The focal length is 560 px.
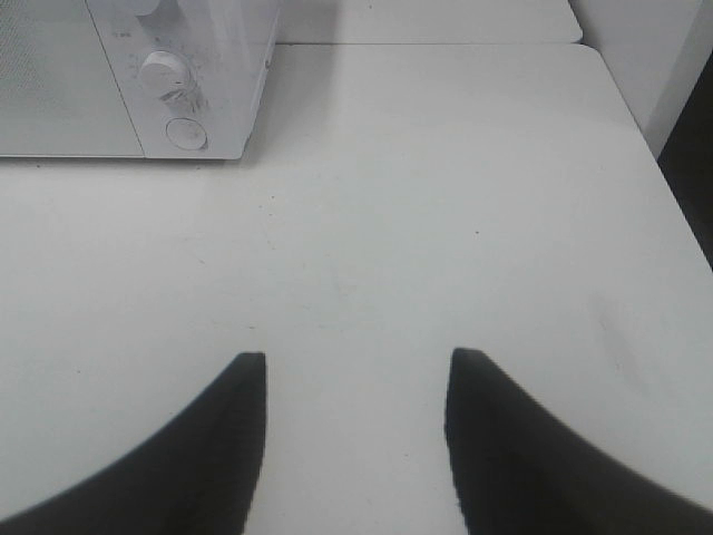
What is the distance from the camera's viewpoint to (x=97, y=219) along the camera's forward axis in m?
0.506

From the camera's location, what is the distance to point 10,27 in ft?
1.443

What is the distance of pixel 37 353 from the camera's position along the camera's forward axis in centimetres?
41.4

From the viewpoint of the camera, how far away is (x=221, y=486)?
0.083 metres

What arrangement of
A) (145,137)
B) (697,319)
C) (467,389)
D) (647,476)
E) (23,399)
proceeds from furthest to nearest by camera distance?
(145,137)
(697,319)
(23,399)
(647,476)
(467,389)

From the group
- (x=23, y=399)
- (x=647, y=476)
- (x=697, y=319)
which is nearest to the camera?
(x=647, y=476)

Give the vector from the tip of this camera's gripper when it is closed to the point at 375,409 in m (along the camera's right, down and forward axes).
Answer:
(0.013, 0.081, 0.261)

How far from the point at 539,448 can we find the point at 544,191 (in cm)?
47.5

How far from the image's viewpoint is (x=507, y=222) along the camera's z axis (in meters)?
0.498

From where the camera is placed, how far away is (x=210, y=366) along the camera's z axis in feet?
1.331

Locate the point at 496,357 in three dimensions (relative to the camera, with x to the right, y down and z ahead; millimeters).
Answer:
(102, 81, 408)

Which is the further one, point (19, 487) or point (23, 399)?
point (23, 399)

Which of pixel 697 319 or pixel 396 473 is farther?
pixel 697 319

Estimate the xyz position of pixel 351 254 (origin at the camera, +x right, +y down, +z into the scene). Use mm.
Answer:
(-4, 7, 474)

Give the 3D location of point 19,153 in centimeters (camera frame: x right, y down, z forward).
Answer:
(-32.2, -8.9, 53.7)

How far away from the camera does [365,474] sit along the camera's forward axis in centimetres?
35.3

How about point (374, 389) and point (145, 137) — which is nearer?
point (374, 389)

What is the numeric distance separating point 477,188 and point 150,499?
19.22 inches

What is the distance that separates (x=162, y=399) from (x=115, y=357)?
54 millimetres

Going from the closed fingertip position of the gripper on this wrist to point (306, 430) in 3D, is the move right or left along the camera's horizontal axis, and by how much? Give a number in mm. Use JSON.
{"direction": "left", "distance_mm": 33}

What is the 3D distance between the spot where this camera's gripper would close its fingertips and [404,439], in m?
0.267

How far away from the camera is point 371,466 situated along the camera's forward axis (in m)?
0.356

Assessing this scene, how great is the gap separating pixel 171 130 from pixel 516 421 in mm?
481

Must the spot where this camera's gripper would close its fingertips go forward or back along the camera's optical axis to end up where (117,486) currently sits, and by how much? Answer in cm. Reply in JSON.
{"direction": "back", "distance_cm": 5.1}

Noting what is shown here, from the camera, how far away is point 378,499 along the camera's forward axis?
34.3 centimetres

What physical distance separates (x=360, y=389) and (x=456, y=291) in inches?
4.53

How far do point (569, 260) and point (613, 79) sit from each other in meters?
0.294
